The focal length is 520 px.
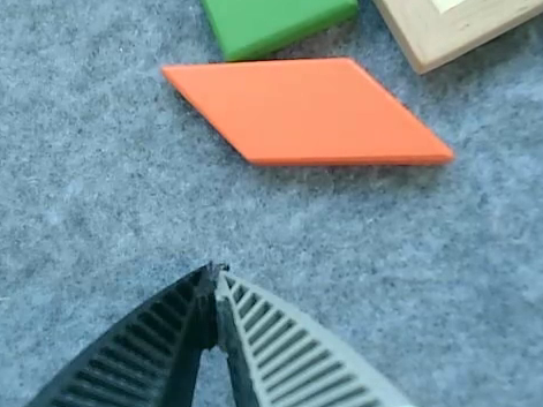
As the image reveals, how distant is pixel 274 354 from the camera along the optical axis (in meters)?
0.10

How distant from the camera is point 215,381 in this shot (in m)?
0.14

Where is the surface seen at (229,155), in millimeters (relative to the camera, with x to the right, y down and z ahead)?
(-11, -13, 138)

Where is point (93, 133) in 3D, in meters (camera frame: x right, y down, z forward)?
(-0.050, -0.020, 0.144)

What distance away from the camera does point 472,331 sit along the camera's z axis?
12.6 cm

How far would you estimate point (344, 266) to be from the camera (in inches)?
5.18

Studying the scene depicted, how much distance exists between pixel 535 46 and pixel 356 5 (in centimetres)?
4.4

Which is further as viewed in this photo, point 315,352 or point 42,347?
point 42,347

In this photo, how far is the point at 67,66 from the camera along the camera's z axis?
147 millimetres

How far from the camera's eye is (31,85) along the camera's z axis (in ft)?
0.48

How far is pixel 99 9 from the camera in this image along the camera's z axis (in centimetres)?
14.7

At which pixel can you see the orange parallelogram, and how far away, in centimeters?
[309, 112], 12.5 centimeters

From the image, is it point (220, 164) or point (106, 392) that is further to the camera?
point (220, 164)

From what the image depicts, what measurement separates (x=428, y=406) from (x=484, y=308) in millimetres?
27

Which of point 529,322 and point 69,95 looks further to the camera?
point 69,95

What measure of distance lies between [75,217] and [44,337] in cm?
3.4

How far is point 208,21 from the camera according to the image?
14.2cm

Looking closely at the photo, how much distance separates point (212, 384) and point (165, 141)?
0.216 ft
